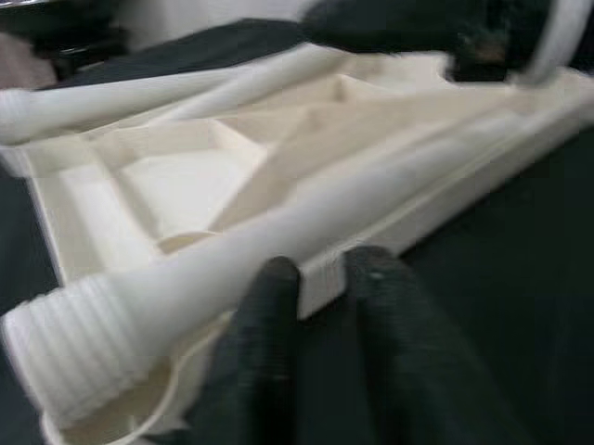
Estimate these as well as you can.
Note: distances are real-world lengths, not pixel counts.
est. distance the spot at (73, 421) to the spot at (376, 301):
8.3 centimeters
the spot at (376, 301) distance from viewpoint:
7.0 centimeters
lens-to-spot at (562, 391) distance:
15.4 centimeters
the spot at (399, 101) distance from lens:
29.8 centimeters
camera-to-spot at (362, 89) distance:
35.3 centimeters
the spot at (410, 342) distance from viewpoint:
6.2 centimeters
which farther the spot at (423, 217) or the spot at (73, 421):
The spot at (423, 217)
